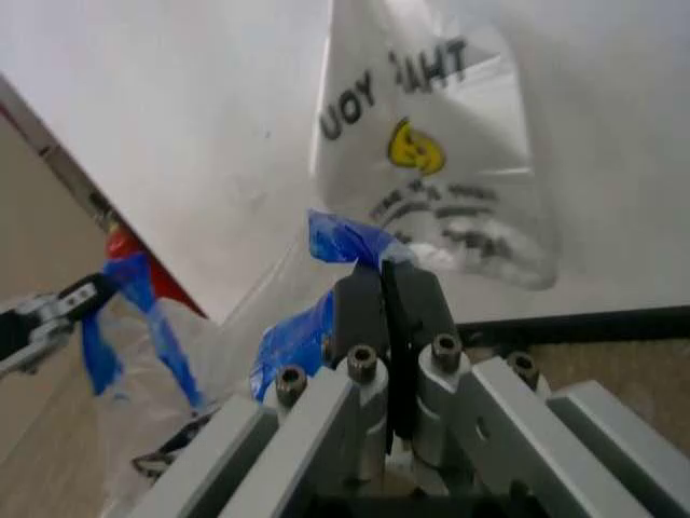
Which one's nearer, point (249, 253) or point (360, 128)?
Answer: Point (360, 128).
Need the closer of point (602, 121) and point (587, 280) to the camera.
Answer: Point (602, 121).
Is point (349, 163) at less than 30 cm from the camera?
Answer: No.
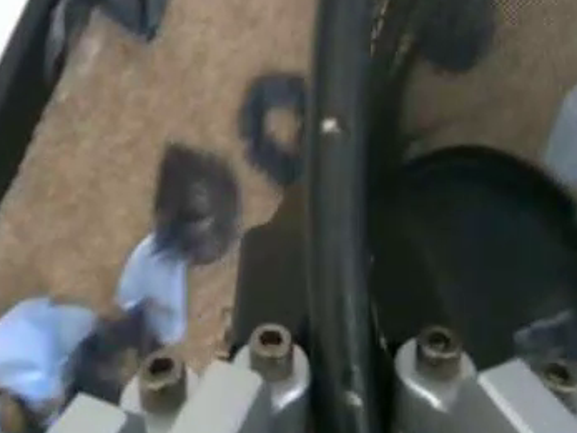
Is point (25, 225) at less than 80 cm from the camera?
Answer: Yes.
